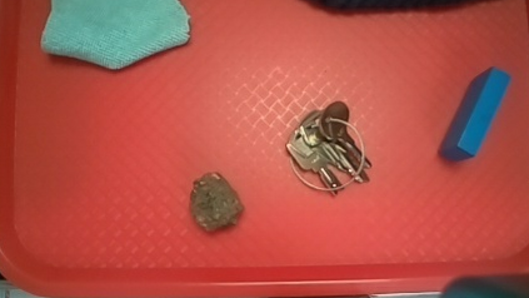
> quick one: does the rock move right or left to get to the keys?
right
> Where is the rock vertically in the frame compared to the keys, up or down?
down
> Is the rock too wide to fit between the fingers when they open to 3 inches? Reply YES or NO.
NO
